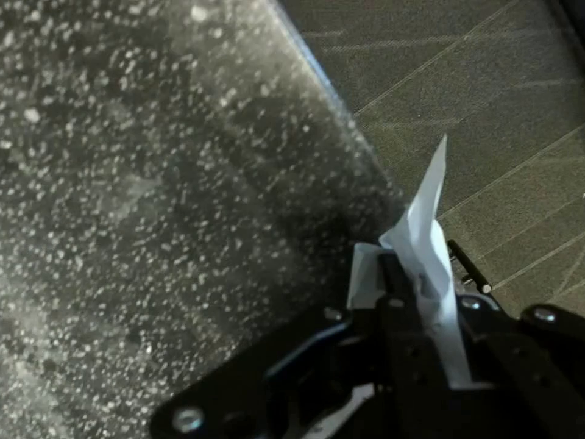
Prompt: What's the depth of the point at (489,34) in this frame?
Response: 92.7cm

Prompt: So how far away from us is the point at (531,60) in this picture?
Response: 93.3cm

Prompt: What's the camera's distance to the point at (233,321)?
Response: 19.0cm

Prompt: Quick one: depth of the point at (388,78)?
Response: 97.2cm

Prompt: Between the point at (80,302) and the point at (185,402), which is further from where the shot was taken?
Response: the point at (80,302)

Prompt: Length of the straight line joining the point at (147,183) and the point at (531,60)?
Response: 100.2cm

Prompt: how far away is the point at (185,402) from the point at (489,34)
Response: 104.0cm

